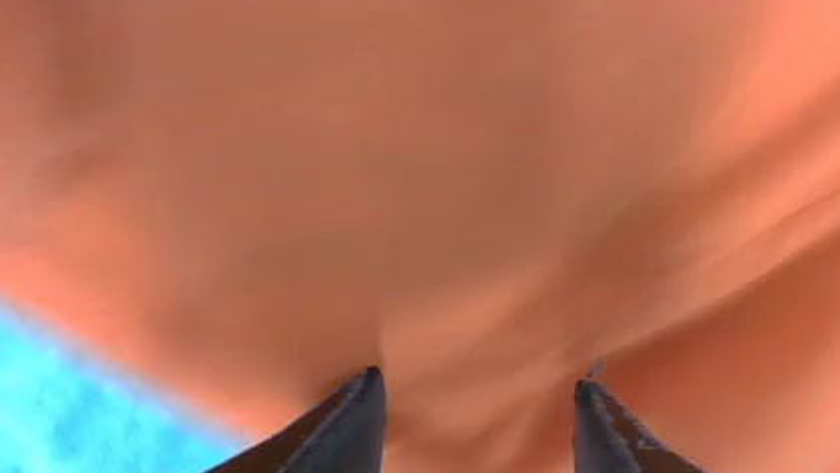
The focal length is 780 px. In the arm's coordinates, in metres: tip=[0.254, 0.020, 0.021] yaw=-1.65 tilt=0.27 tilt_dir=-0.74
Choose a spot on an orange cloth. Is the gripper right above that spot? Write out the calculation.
Orange cloth: at (747, 112)
Where the gripper would land: (466, 339)
Gap right in the picture ≈ 0.051 m
Gap up in the picture ≈ 0.047 m
Picture right, in the arm's axes = (cos(yaw), sin(yaw)) = (cos(-1.65), sin(-1.65)) = (-0.079, -0.997)
Picture up, in the arm's axes = (-sin(yaw), cos(yaw)) = (0.997, -0.079)
Move = gap right × picture right + gap up × picture up = 0.051 × (-0.079, -0.997) + 0.047 × (0.997, -0.079) = (0.043, -0.055) m
Goal = tip + move = (0.254, 0.020) + (0.043, -0.055) = (0.297, -0.035) m
Distance to move = √(0.043² + (-0.055)²) = 0.070 m
Lined up (within 0.02 m)? 0.070 ≥ 0.02, so no
